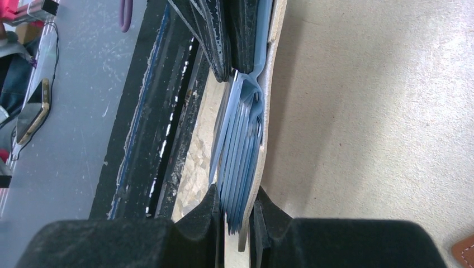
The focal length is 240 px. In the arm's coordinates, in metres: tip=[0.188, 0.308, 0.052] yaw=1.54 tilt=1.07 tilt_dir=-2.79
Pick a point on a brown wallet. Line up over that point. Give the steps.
Brown wallet: at (461, 245)
Going straight down, the gripper lands at: (272, 194)
Gap right in the picture ≈ 0.104 m
Gap up in the picture ≈ -0.024 m
Picture right, in the arm's axes = (cos(yaw), sin(yaw)) = (cos(1.54), sin(1.54)) = (0.031, 1.000)
Picture up, in the arm's axes = (-sin(yaw), cos(yaw)) = (-1.000, 0.031)
Move = gap right · picture right + gap up · picture up = 0.104 · (0.031, 1.000) + (-0.024) · (-1.000, 0.031) = (0.027, 0.103) m
New position = tip + move = (0.188, 0.308) + (0.027, 0.103) = (0.215, 0.411) m
Length of the move = √(0.027² + 0.103²) = 0.106 m
Lined up to begin with (within 0.02 m)? 0.106 ≥ 0.02, so no
